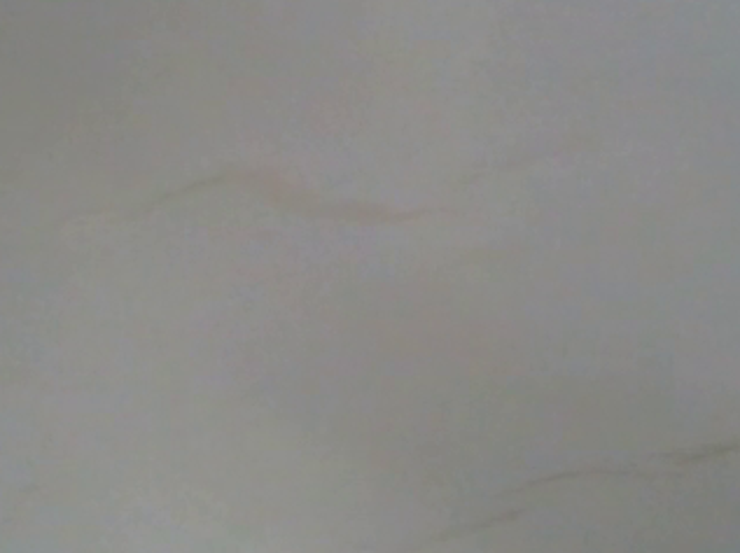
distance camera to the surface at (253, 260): 31.2 centimeters
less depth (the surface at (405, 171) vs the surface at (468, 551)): The surface at (468, 551)
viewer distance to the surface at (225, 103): 35.4 centimeters
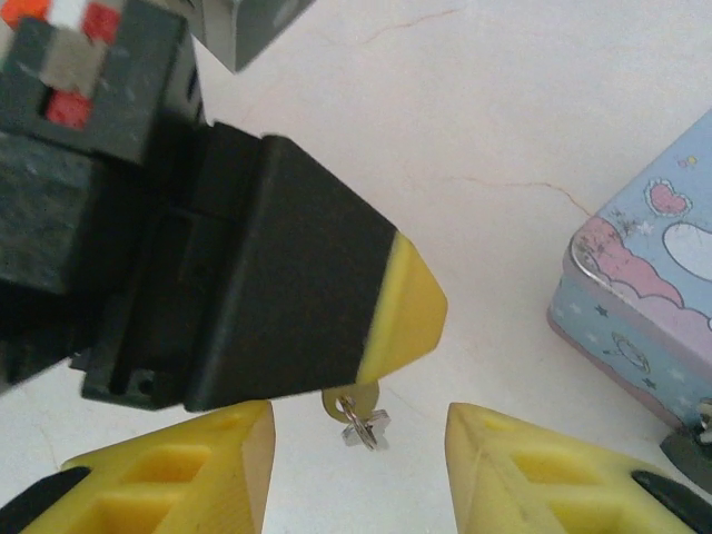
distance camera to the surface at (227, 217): 9.3 centimeters
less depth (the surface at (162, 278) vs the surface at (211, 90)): The surface at (162, 278)
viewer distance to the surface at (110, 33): 6.4 centimeters
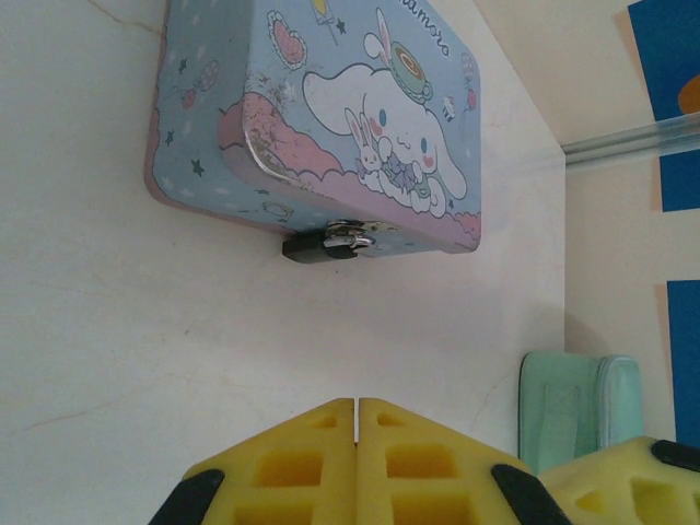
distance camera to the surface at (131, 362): 17.3 centimeters
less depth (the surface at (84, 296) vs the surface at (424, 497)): The surface at (424, 497)
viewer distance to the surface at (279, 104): 14.5 centimeters
